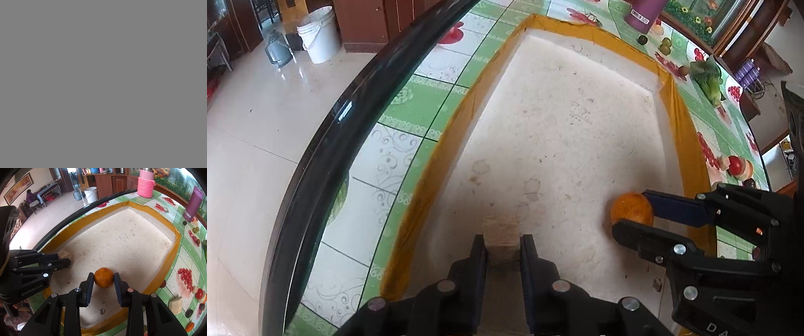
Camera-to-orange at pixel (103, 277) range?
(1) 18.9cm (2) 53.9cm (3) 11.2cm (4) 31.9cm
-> (3)
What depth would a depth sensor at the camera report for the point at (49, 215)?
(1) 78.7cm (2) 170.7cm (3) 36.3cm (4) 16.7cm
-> (2)
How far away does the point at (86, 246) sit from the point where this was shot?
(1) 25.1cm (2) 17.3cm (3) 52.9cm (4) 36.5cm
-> (2)
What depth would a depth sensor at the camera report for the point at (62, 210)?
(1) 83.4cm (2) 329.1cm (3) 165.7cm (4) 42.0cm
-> (3)
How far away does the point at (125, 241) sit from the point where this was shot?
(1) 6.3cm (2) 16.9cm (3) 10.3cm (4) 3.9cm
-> (2)
